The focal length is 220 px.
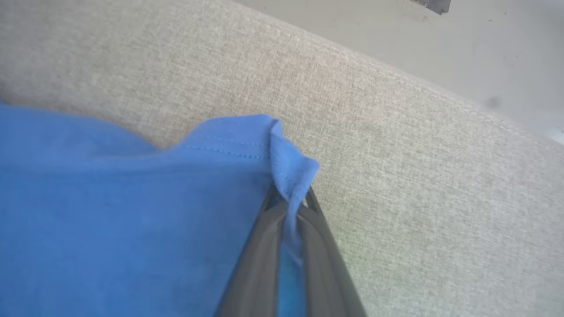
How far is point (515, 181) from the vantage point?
14.5cm

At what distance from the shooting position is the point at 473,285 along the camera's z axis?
135 mm

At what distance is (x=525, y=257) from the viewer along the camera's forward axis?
0.142 meters

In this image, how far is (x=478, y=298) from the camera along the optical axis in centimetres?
13.7

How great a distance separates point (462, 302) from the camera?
0.136 metres

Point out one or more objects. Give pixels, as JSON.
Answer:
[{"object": "stitched blue hem", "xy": [288, 153]}, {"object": "T-shirt", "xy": [110, 229]}]

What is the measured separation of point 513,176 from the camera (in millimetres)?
146

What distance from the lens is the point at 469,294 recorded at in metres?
0.136

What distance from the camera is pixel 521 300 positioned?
0.457ft
